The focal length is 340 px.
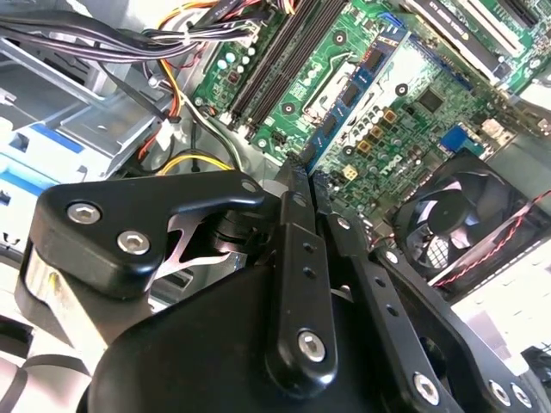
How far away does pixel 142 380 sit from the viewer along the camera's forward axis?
53mm

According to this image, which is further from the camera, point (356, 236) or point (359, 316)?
point (356, 236)

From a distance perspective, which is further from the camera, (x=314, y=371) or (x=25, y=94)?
(x=25, y=94)

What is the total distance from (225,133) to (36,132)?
185mm

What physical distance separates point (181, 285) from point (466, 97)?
0.989ft

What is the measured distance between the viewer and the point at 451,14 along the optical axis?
8.66 inches

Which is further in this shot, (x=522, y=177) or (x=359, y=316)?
(x=522, y=177)

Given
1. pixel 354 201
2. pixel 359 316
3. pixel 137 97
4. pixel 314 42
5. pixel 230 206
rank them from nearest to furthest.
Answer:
1. pixel 359 316
2. pixel 230 206
3. pixel 137 97
4. pixel 314 42
5. pixel 354 201

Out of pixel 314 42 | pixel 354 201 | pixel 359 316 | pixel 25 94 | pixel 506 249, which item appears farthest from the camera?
pixel 354 201

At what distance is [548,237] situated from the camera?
0.21 metres

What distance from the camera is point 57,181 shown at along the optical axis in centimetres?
19.4

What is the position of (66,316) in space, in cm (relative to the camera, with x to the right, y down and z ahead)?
(-4.5, 2.4, 7.3)

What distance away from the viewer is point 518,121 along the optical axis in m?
0.27

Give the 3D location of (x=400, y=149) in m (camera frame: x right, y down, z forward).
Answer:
(0.128, -0.056, 0.343)

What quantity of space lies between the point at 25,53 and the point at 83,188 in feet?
0.65

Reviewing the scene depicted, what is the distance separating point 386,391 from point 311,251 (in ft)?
0.12

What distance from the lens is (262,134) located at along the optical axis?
339mm

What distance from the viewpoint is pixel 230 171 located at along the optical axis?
0.12 m

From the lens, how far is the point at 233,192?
108 mm

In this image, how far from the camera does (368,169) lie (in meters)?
0.35

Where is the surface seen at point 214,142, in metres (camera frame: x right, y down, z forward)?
(-0.060, -0.064, 0.349)

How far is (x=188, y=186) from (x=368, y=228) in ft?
1.03
